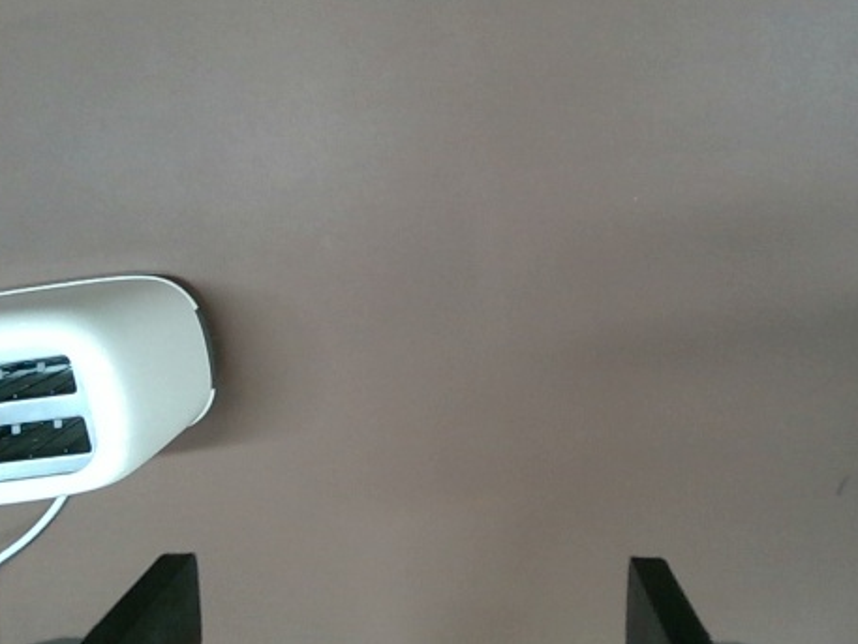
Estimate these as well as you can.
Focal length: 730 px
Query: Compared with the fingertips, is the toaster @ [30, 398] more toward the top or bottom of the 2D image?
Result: The toaster @ [30, 398] is closer to the top edge than the fingertips.
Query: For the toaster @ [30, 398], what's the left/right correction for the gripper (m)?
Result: 0.28 meters left.
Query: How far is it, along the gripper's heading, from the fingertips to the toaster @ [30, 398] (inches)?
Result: 13 inches or so.
